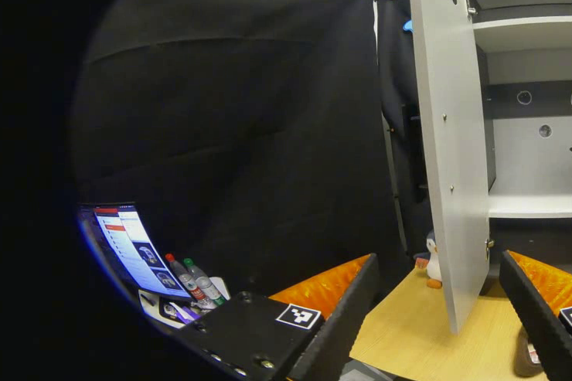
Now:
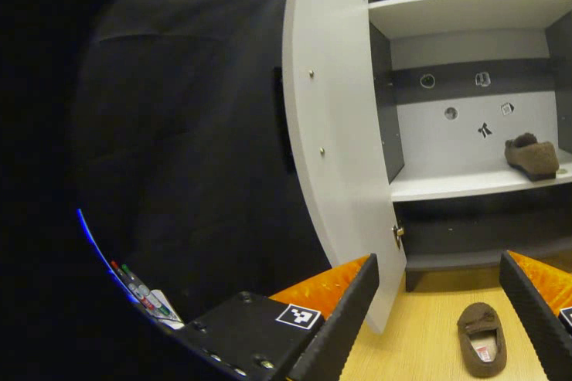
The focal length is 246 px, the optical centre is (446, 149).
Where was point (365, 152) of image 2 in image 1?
[475, 177]
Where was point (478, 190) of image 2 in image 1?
[569, 214]
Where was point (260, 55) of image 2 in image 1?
[350, 59]
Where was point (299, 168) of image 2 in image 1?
[430, 205]
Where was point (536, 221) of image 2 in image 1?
out of view
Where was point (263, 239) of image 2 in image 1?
[344, 233]
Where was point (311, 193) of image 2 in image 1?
[438, 226]
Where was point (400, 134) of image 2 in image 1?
[495, 148]
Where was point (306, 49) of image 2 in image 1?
[435, 91]
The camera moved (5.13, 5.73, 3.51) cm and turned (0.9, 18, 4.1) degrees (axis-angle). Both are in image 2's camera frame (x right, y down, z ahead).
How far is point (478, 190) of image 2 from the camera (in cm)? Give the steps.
Match in image 1: (569, 214)
Lens distortion: too large to triangulate
Depth by eye ≈ 48.8 cm
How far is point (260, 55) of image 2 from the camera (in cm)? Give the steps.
Match in image 1: (350, 59)
Lens distortion: too large to triangulate
Depth by eye ≈ 72.3 cm
